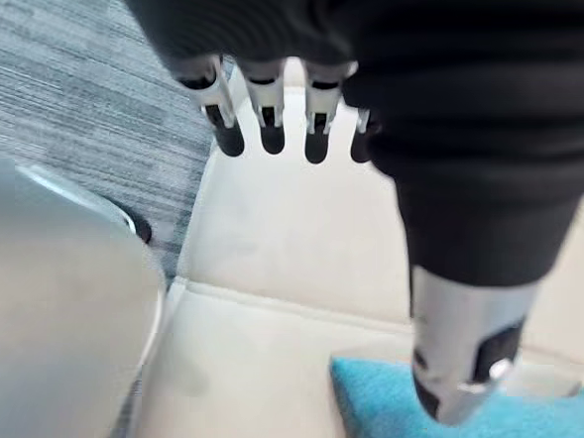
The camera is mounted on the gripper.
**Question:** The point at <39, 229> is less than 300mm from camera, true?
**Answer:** yes

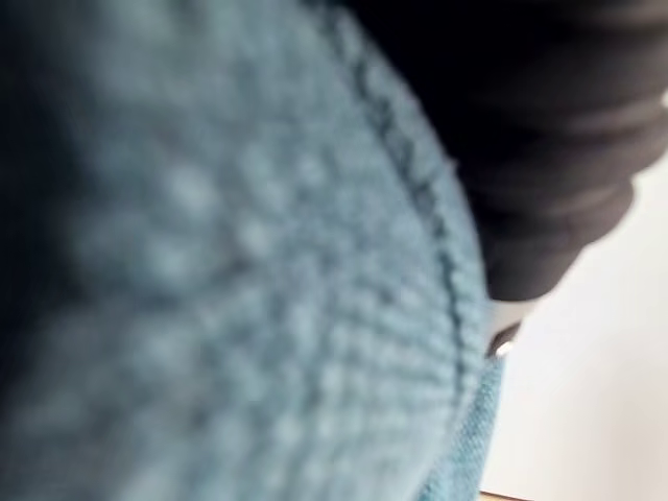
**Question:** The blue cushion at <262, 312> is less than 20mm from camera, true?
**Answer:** no

